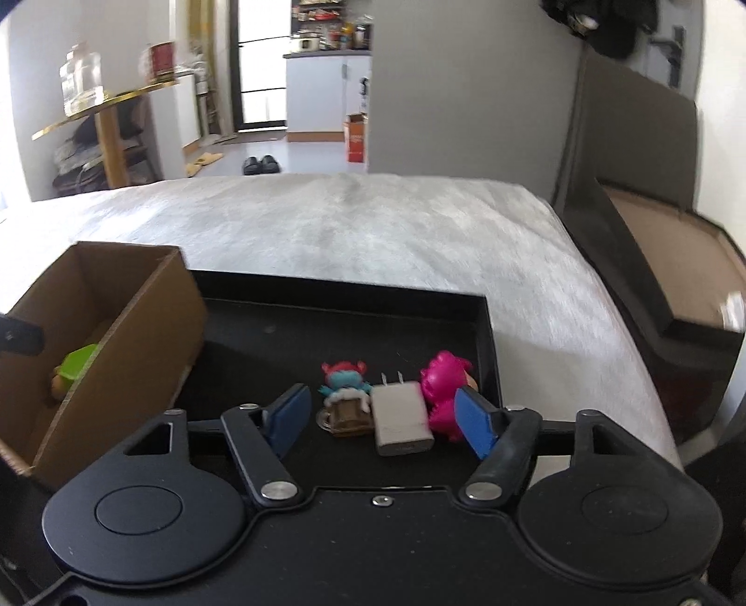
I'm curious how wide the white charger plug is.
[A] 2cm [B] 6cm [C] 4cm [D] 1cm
[C]
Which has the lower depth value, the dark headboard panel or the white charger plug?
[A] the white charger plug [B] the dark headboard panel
[A]
